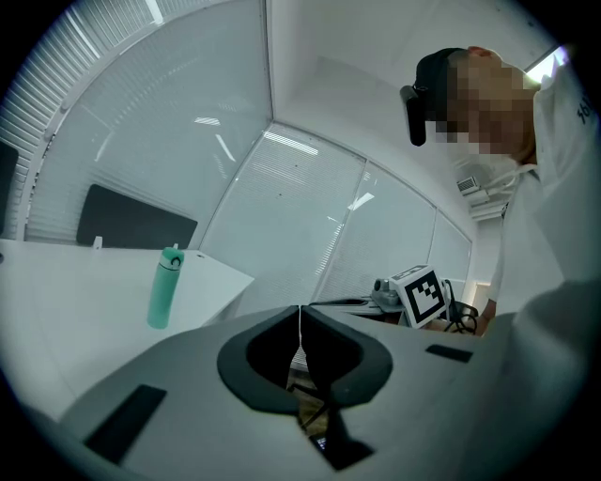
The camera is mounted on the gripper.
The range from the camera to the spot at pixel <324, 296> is 1.26 m.
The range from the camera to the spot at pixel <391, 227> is 1.38 m.
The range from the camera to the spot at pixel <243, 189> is 1.28 m.
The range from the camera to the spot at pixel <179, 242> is 0.85 m.
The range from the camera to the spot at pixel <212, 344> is 0.05 m.
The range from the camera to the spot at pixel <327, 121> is 1.42 m.
